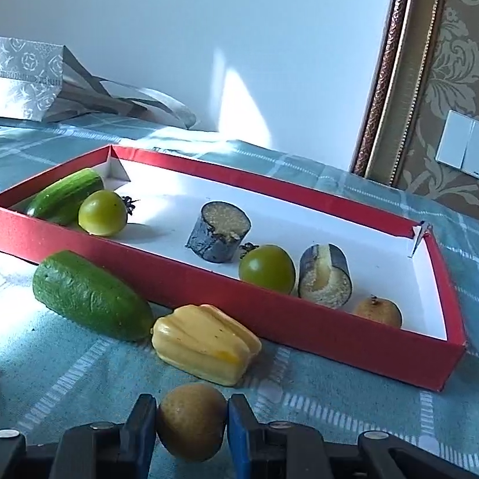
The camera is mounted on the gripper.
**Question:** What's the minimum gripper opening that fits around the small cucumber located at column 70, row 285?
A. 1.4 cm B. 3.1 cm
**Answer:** B

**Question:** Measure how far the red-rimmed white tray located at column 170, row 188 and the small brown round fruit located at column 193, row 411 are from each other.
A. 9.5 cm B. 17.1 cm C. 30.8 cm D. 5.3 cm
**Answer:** C

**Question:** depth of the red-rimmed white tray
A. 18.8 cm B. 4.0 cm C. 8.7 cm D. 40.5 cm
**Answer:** D

